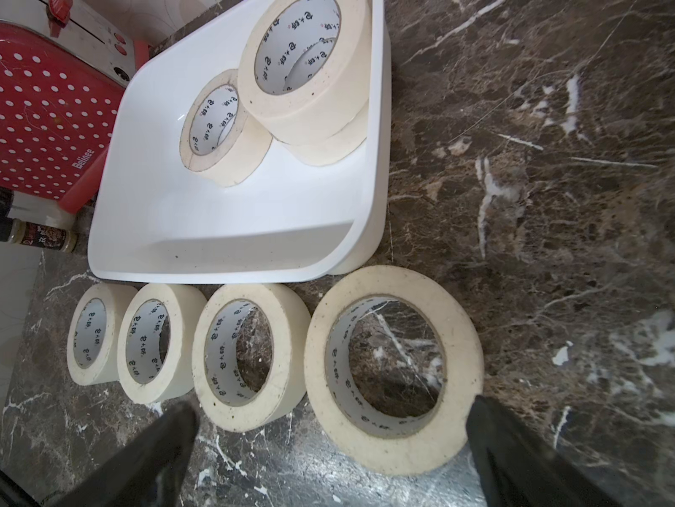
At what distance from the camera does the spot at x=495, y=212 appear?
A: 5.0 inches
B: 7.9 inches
B
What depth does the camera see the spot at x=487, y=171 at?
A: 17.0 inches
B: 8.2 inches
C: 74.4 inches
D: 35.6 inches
B
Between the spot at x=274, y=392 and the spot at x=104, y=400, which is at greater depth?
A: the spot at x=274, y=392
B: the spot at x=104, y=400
B
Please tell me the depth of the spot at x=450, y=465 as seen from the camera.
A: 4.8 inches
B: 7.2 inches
B
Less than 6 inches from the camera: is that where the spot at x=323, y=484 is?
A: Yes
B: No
B
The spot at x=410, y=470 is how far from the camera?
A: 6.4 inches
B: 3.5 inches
A
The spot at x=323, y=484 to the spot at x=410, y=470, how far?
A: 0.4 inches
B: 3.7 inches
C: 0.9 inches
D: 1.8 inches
B
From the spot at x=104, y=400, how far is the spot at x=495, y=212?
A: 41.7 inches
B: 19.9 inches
B
